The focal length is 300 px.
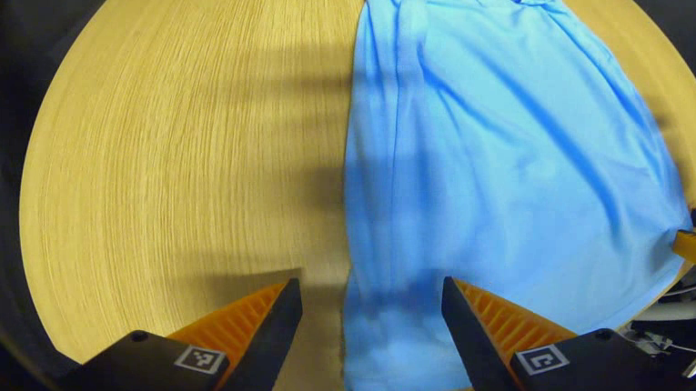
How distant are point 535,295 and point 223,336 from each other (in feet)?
0.566

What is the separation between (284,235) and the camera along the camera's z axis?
0.527ft

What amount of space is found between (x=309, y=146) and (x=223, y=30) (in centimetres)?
16.1

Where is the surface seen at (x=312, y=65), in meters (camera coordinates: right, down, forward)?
(-0.027, -0.103, 0.186)

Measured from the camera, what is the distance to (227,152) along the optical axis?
0.562ft

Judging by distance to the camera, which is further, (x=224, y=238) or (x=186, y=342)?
(x=224, y=238)

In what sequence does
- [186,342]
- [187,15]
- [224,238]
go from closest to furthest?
[186,342] → [224,238] → [187,15]

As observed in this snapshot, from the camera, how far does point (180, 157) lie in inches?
6.71

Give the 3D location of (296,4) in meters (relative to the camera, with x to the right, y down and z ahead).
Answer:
(-0.053, -0.196, 0.210)

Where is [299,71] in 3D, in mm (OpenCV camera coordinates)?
(-35, -98, 185)

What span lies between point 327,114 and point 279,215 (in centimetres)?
7.7

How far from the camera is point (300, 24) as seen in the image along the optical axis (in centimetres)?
20.1

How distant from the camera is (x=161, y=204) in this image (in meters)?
0.164

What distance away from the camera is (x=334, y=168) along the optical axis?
0.169 meters

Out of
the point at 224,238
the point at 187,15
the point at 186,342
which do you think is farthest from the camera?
the point at 187,15

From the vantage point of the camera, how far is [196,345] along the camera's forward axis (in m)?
0.083

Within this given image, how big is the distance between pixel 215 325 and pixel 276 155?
0.374 ft

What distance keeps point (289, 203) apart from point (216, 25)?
203 millimetres

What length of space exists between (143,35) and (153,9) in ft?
0.203

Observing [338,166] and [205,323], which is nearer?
[205,323]

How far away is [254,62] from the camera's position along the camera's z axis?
190 mm

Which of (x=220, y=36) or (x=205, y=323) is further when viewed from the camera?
(x=220, y=36)

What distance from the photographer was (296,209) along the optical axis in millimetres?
164
